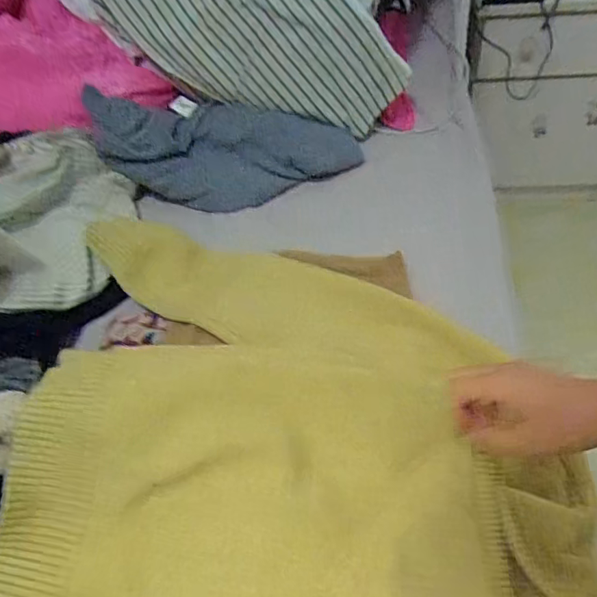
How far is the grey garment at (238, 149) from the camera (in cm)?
77.5
